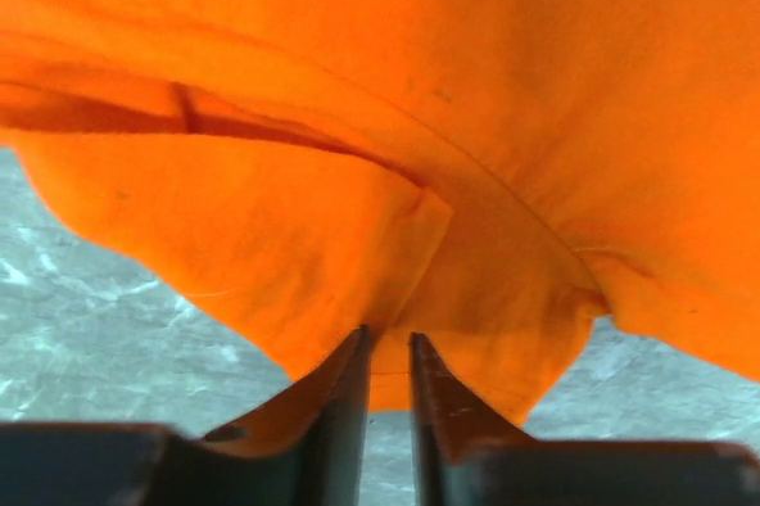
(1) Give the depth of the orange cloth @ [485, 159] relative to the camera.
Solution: 12 centimeters
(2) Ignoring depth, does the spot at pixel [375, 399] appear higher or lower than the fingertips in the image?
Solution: lower
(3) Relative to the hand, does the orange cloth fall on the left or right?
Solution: right
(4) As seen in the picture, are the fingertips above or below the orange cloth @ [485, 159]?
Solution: below
